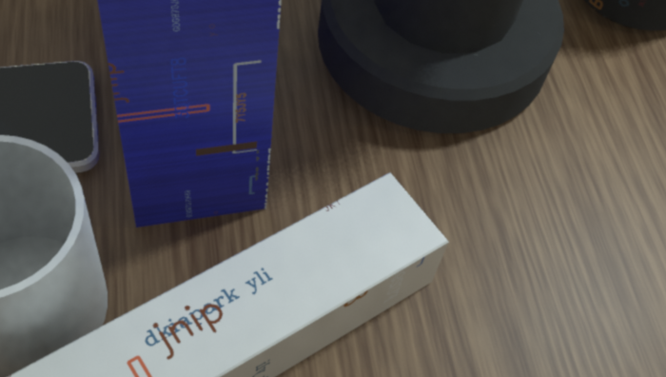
Work out how far the spot at pixel (x=151, y=248) is from the camera's viewpoint. In centimetres, please.
40.0 cm
What's the distance from my viewpoint to the spot at pixel (x=240, y=283) in centimetres?
35.1 cm
How far from the spot at pixel (x=240, y=283) is the spot at pixel (x=135, y=267) in centimetres?
6.7 cm
Which is nearest the camera out of the spot at pixel (x=365, y=211) and the spot at pixel (x=511, y=167)?
the spot at pixel (x=365, y=211)
The spot at pixel (x=106, y=77) is less than 90 cm from camera, true?
yes
For the log: distance between the spot at pixel (x=511, y=167) and the spot at pixel (x=365, y=211) in centimetres?
10.7 cm
